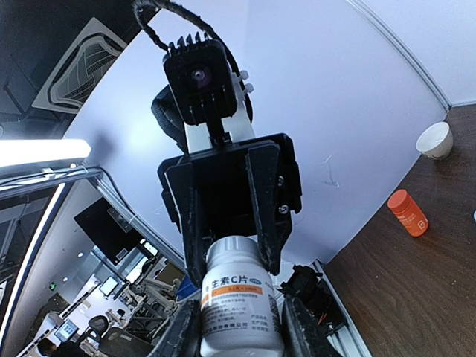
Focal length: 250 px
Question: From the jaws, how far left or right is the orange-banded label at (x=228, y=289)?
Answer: Left by 0.7 centimetres.

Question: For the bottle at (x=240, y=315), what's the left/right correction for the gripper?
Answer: Left by 0.2 centimetres.

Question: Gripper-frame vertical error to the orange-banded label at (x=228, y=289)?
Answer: Up by 1.1 centimetres.

